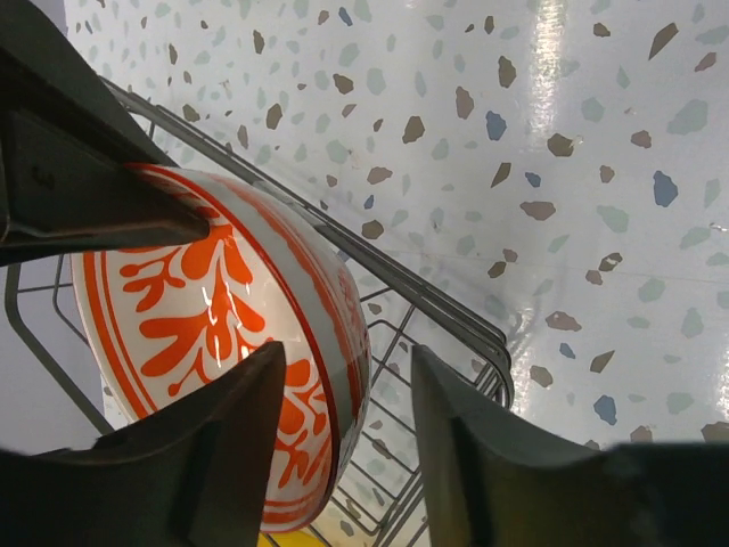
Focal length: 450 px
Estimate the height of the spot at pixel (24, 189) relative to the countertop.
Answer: 25.4 centimeters
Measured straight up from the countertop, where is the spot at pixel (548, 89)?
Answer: 0.0 centimeters
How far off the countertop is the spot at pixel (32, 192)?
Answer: 25.3 centimeters
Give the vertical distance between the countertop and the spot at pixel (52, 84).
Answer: 24.1 centimeters
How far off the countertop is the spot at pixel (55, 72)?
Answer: 23.9 centimeters
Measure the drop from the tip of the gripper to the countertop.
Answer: 17.4 centimeters
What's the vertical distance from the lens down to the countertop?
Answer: 29.3 centimeters
